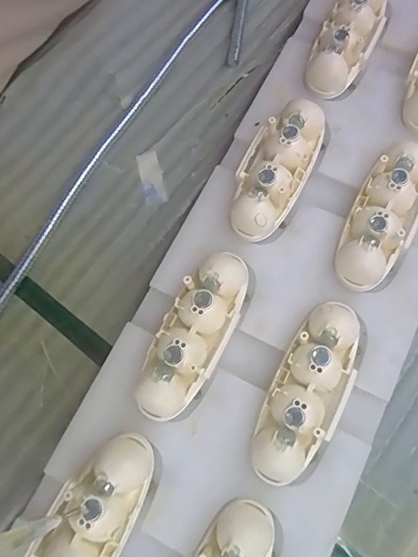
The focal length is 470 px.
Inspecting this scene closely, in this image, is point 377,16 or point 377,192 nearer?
point 377,192

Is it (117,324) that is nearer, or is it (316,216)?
(316,216)

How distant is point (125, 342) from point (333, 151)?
0.378 feet

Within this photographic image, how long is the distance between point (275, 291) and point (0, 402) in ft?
0.395

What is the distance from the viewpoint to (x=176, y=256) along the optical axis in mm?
191

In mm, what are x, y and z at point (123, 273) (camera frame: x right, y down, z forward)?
(-37, -4, 218)

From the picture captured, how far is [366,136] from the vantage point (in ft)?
0.629

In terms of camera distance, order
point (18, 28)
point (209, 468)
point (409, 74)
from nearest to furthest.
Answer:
1. point (209, 468)
2. point (409, 74)
3. point (18, 28)

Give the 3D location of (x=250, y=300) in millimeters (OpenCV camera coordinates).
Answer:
(17, 8, 184)

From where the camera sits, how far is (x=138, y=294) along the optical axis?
21.4cm

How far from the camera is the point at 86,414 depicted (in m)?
0.182

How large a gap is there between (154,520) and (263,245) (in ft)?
0.342

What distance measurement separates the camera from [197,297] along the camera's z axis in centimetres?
17.1

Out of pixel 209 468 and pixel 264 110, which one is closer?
pixel 209 468

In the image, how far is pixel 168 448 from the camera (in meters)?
0.173

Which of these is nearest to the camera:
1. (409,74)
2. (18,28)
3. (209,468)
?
(209,468)

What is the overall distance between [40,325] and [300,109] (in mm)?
143

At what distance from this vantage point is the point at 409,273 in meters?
0.174

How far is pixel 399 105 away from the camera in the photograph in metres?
0.193

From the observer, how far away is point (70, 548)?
161 mm

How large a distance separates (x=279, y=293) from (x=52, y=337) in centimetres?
10.0

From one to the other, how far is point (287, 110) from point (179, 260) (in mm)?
75

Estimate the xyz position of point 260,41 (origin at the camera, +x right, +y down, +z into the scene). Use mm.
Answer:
(27, -125, 236)
